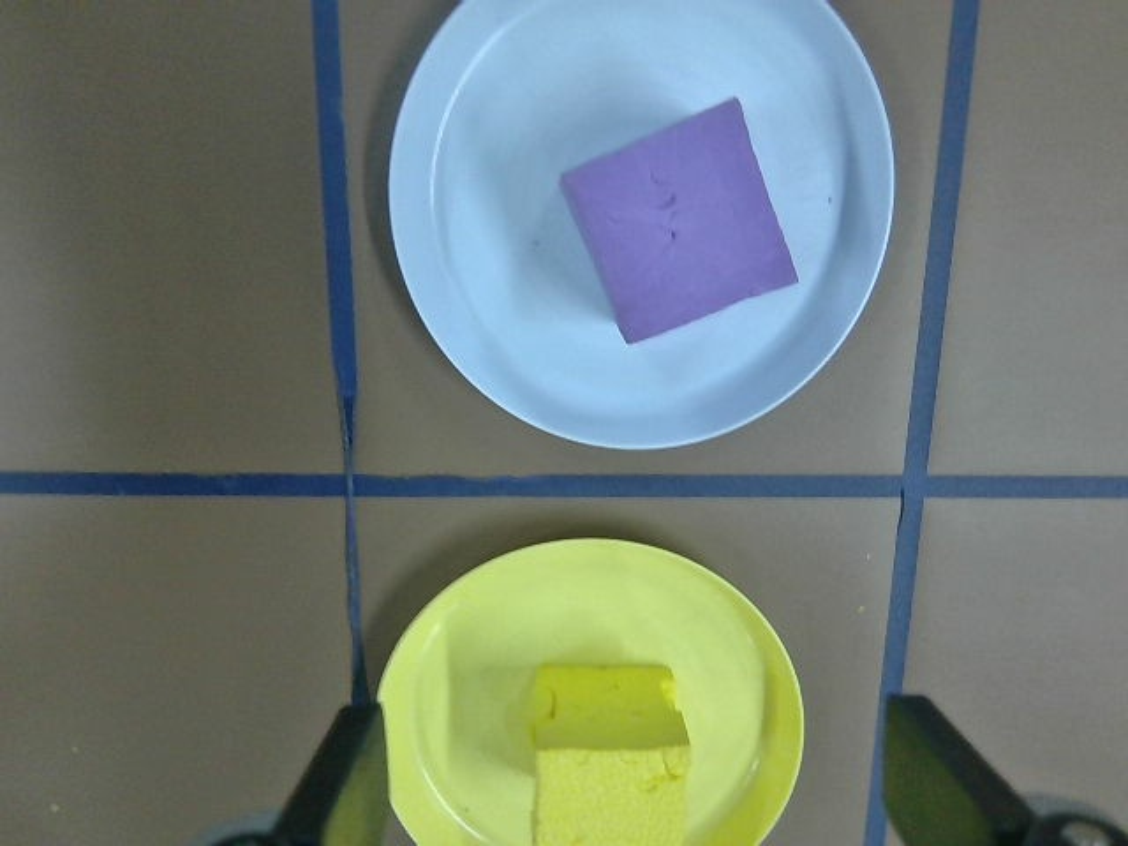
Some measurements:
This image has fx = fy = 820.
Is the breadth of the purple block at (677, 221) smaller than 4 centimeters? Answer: no
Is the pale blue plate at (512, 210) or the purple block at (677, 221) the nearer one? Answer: the purple block
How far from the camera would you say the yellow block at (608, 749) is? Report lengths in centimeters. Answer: 31.4 centimeters
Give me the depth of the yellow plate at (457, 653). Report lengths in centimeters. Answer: 37.0 centimeters
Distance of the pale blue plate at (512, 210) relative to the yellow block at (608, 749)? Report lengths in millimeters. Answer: 213 millimeters
